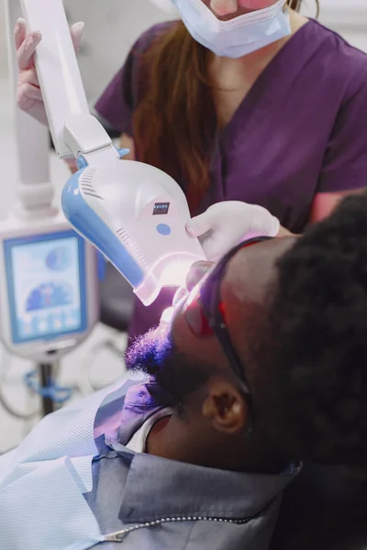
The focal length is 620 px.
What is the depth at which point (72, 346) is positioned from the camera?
1.23 m

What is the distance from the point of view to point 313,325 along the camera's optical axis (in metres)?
0.58

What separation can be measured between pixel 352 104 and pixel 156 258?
526 millimetres

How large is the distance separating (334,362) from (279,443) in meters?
0.14

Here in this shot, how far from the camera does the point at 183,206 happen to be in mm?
791

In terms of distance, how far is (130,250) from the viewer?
0.72 m

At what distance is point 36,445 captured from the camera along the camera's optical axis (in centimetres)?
94

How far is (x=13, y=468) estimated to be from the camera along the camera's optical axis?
2.95 ft

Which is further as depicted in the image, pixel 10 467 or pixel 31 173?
pixel 31 173

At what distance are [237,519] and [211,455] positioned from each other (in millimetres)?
78

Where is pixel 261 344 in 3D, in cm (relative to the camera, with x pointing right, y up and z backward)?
(8, -7, -63)

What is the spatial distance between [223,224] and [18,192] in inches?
17.6

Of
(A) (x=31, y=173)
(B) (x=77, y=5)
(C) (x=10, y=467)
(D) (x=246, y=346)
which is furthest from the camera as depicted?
(B) (x=77, y=5)

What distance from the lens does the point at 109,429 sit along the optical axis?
0.90 m

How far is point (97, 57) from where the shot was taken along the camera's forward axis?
2.29m

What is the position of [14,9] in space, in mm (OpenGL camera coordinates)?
(-277, 435, -1016)

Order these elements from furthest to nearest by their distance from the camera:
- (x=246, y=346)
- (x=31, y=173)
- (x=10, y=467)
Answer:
(x=31, y=173)
(x=10, y=467)
(x=246, y=346)

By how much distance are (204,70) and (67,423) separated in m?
0.67

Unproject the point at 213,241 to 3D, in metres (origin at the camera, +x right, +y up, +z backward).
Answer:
(0.04, 0.05, -0.85)

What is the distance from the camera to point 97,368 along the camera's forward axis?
1.99 meters

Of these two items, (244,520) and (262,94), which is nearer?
(244,520)

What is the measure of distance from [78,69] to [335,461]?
651mm

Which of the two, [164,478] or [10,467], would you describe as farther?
[10,467]
